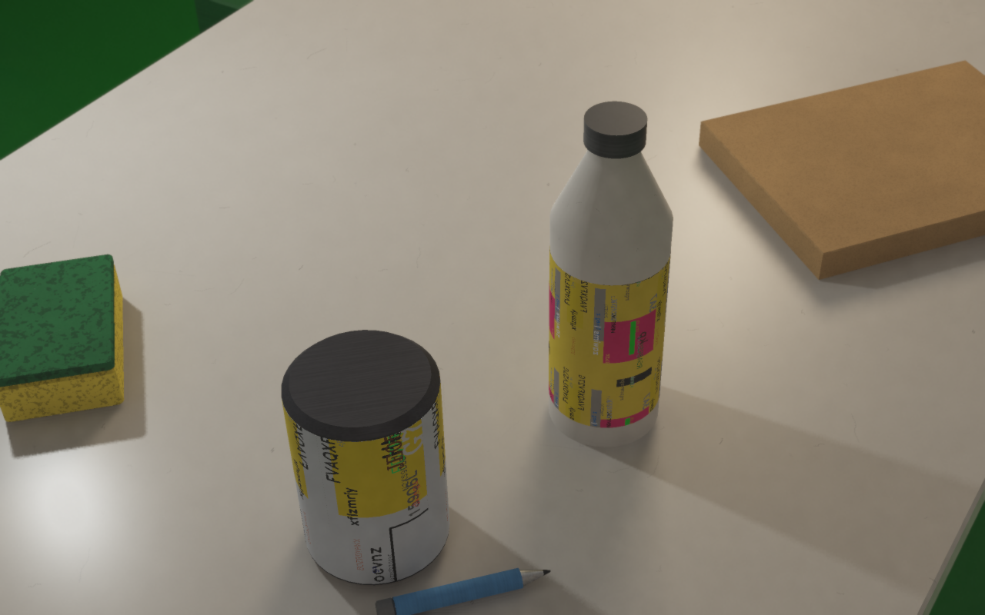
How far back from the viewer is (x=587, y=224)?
0.66 metres

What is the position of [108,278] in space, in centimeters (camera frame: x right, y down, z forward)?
(-22.9, -1.7, 81.8)

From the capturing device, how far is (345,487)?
63.1 cm

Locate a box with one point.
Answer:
[863, 167]

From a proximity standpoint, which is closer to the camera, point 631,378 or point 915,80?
point 631,378

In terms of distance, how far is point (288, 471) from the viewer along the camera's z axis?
74.1cm

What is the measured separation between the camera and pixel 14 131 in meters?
2.29

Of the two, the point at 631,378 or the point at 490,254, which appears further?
the point at 490,254

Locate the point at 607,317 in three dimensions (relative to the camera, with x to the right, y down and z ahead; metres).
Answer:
(0.058, 0.005, 0.690)

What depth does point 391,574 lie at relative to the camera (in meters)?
0.67

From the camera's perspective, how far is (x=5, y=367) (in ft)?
2.49

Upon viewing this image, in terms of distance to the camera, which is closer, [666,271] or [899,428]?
[666,271]

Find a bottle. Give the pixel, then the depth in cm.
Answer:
[609, 285], 67.6 cm

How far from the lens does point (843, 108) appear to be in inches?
38.02

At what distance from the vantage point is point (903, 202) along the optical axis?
0.88 metres

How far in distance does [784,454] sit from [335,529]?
250 millimetres

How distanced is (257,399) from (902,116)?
490mm

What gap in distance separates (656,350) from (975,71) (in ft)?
1.42

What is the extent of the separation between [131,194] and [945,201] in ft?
1.77
